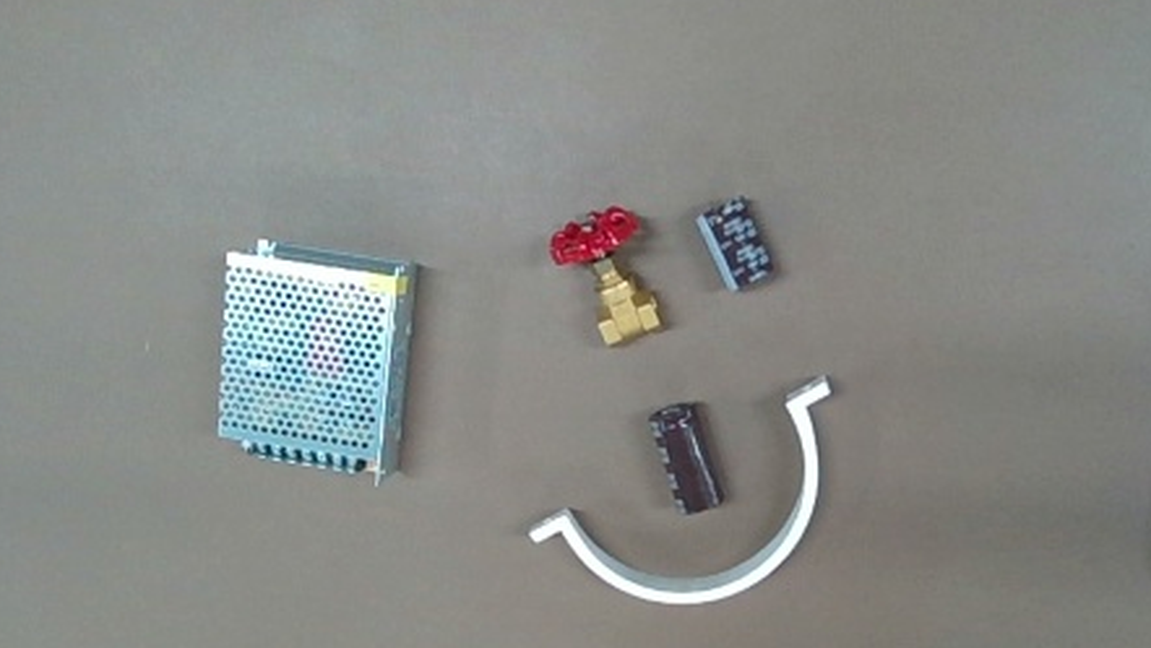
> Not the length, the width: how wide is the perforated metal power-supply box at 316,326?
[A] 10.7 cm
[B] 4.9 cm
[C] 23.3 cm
A
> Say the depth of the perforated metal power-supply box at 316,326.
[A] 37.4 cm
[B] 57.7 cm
B
